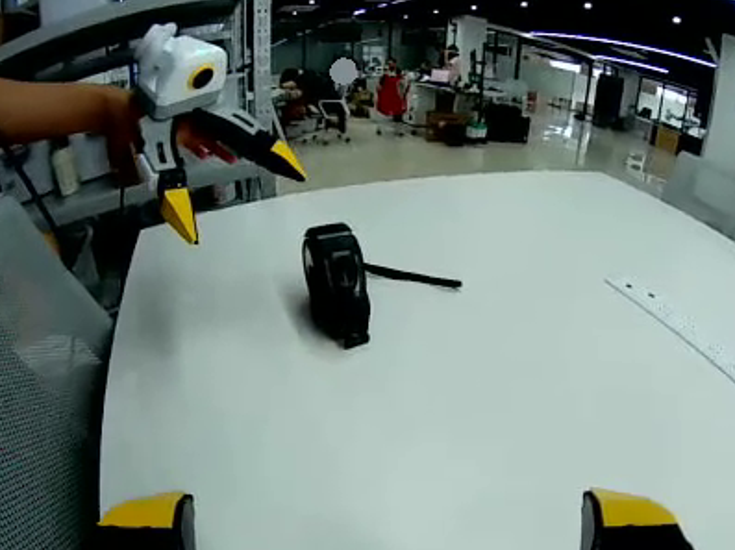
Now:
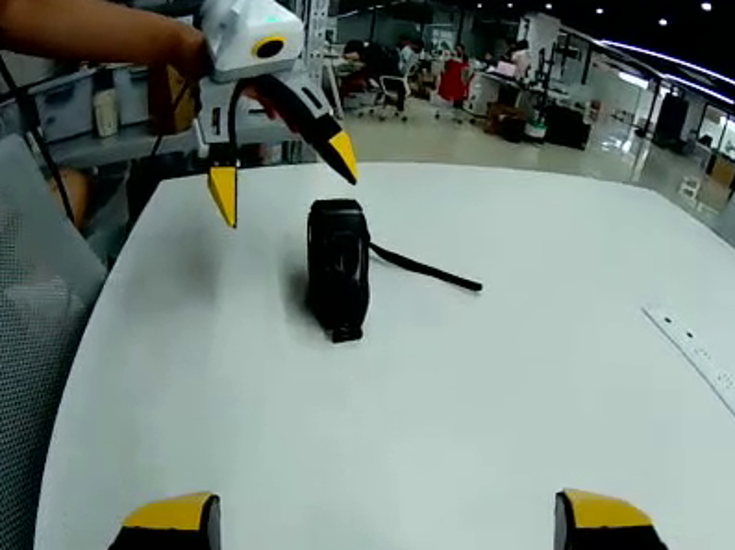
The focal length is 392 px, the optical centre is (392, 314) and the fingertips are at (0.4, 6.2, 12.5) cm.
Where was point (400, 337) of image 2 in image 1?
[400, 337]
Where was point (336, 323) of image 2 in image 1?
[344, 331]
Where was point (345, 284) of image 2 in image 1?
[348, 297]
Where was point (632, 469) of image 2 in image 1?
[624, 439]
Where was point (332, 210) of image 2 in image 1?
[325, 234]
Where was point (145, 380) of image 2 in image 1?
[179, 408]
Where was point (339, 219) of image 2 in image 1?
[334, 241]
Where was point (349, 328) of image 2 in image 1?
[359, 334]
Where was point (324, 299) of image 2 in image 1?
[329, 312]
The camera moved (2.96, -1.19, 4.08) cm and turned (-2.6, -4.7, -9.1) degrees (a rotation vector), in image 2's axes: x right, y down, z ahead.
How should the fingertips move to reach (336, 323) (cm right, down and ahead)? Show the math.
Same point in image 1: (344, 331)
Lens distortion: small
Without the rotation = (344, 331) rotated by (2.6, 4.7, 9.1) degrees = (376, 308)
Shift in x = 376 - 336 = 40 px
Pixels from centre = 376 - 392 = -16 px
Depth = (focal length * move right - pixels from centre * move ahead) / shift = (392 * 2.96 - (-16) * 4.08) / 40 = (1160.32 - (-65.28)) / 40 = 1225.6 / 40 = 30.6 cm
Right of the camera = (x - centre x) * depth / focal length = (336 - 392) * 30.6 / 392 = -4.4 cm
Down from the camera = (y - centre y) * depth / focal length = (323 - 314) * 30.6 / 392 = 0.7 cm
Offset = (right, down, depth) - fingertips = (-4.4, 0.7, 30.6) - (0.4, 6.2, 12.5) = (-4.8, -5.5, 18.1) cm
Between the fingers? no
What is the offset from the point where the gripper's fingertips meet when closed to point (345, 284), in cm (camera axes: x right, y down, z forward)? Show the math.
Same point in image 1: (348, 297)
Lens distortion: small
Without the rotation = (348, 297) rotated by (2.6, 4.7, 9.1) degrees = (385, 275)
Shift in x = 385 - 345 = 40 px
Pixels from centre = 385 - 392 = -7 px
Depth = (focal length * move right - pixels from centre * move ahead) / shift = (392 * 2.96 - (-7) * 4.08) / 40 = (1160.32 - (-28.56)) / 40 = 1188.88 / 40 = 29.7 cm
Right of the camera = (x - centre x) * depth / focal length = (345 - 392) * 29.7 / 392 = -3.6 cm
Down from the camera = (y - centre y) * depth / focal length = (284 - 314) * 29.7 / 392 = -2.3 cm
Offset = (right, down, depth) - fingertips = (-3.6, -2.3, 29.7) - (0.4, 6.2, 12.5) = (-4.0, -8.5, 17.2) cm
Between the fingers? no
